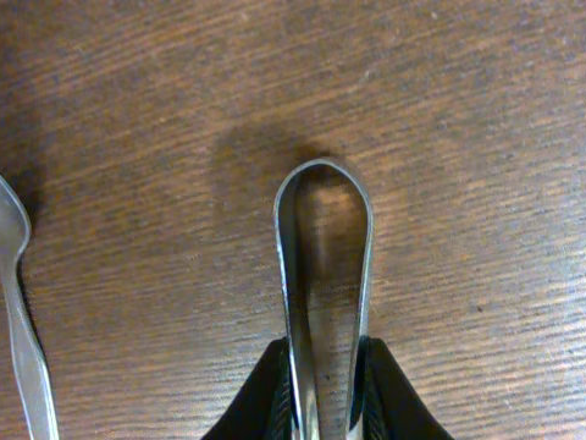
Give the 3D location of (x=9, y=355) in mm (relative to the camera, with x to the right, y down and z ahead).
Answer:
(-86, 41, 129)

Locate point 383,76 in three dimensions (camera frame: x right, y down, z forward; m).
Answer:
(0.021, -0.034, 0.091)

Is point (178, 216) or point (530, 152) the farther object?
point (178, 216)

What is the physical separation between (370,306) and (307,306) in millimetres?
17

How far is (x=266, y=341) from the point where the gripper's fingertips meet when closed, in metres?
0.022

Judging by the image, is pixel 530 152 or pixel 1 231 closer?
pixel 530 152

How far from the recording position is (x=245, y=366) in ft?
0.371

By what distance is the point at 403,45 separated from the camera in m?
0.089

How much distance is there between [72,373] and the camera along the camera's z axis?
12.6cm

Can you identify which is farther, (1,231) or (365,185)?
(1,231)

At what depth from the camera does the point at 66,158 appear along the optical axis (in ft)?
0.367

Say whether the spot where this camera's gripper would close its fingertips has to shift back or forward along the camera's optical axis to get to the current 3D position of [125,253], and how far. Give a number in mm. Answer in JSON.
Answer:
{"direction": "forward", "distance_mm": 19}

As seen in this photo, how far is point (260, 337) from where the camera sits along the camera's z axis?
11.0 cm

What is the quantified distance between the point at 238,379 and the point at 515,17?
0.378ft

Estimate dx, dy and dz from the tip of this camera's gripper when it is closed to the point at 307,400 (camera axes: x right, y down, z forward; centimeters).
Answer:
(-0.4, 1.4, 1.0)

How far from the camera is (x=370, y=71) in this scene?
0.300ft

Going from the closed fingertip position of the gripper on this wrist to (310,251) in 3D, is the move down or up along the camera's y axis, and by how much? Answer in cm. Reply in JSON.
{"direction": "up", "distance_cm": 2.6}

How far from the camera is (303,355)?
0.104 meters

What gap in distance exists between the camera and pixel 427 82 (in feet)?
0.292

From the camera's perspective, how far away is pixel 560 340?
94 millimetres

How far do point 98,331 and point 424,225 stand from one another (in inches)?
3.84

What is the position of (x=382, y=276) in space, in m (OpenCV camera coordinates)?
(0.023, 0.015, 0.100)

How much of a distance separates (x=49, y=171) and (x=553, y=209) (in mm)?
131

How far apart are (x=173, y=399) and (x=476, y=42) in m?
0.125

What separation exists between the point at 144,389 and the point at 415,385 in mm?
79
